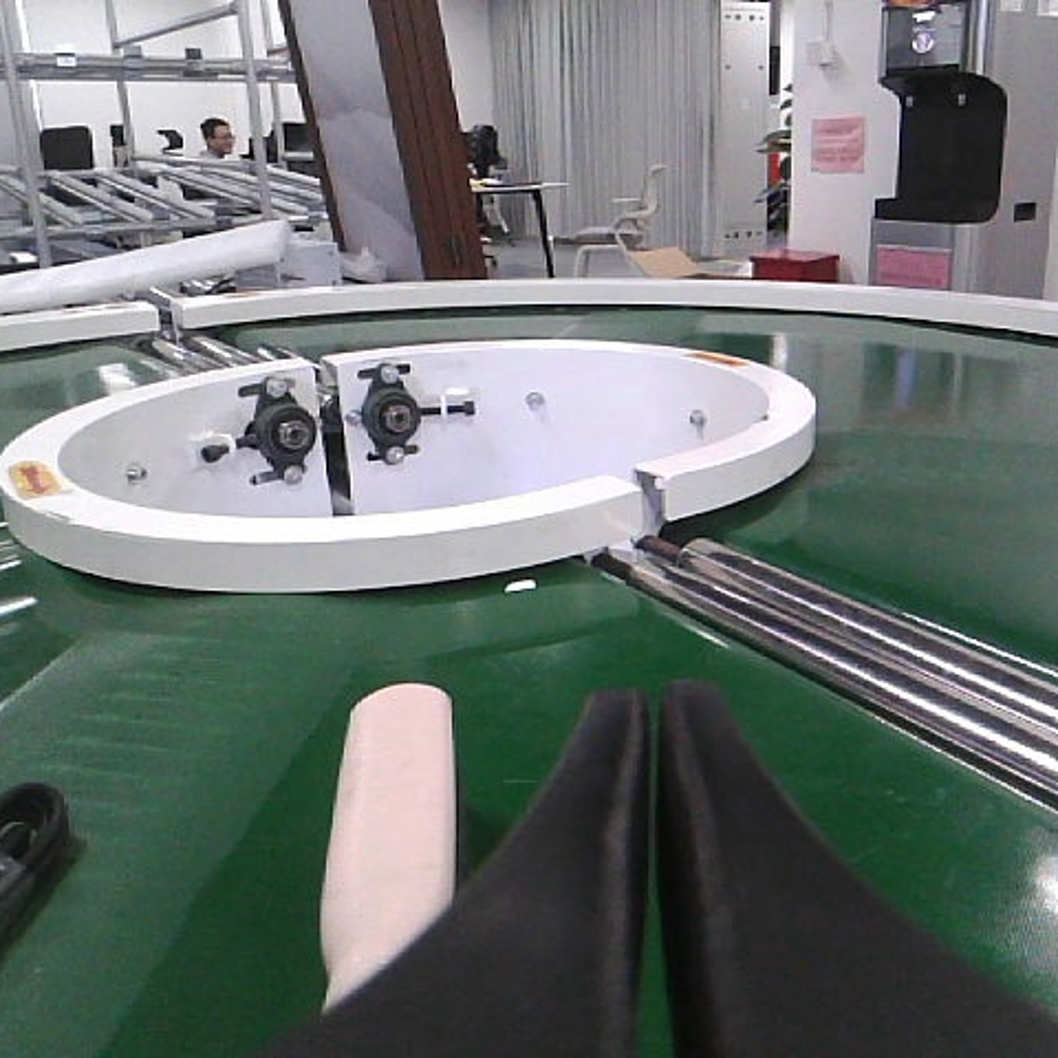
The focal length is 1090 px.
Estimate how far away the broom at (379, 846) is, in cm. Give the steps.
True size ≈ 4.0 cm
Opposite edges: (330, 844), (455, 850)
Size in the image = √((455 − 330)² + (850 − 844)²) = 125 px
Depth = focal length × true size ÷ size in the image = 1090 × 4.0 ÷ 125 = 34.9 cm
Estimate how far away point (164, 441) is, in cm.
96.0
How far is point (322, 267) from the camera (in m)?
2.030
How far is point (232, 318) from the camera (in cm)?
152.9
